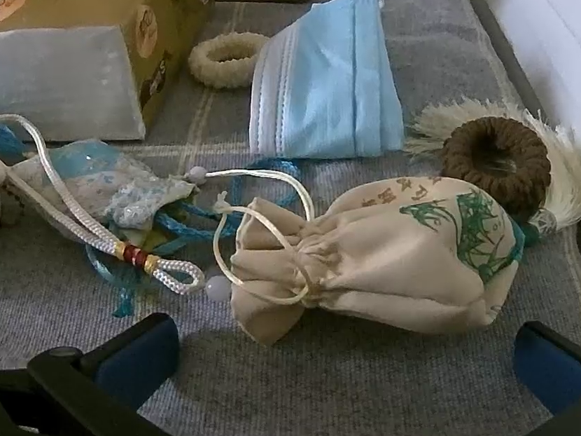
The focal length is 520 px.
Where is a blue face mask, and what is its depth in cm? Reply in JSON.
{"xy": [325, 93], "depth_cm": 20.2}
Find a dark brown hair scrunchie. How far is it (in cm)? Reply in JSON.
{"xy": [500, 156], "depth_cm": 20.0}
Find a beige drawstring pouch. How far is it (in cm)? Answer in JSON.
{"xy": [418, 254], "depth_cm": 12.4}
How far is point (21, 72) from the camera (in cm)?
19.1
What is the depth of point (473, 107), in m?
0.230
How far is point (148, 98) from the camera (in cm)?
21.7
